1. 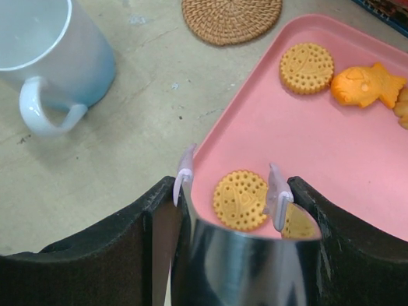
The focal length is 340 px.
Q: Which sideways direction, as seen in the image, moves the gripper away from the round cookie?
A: Left.
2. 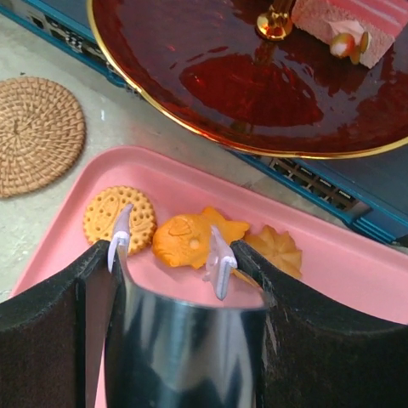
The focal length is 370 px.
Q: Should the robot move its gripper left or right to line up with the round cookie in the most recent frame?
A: Left.
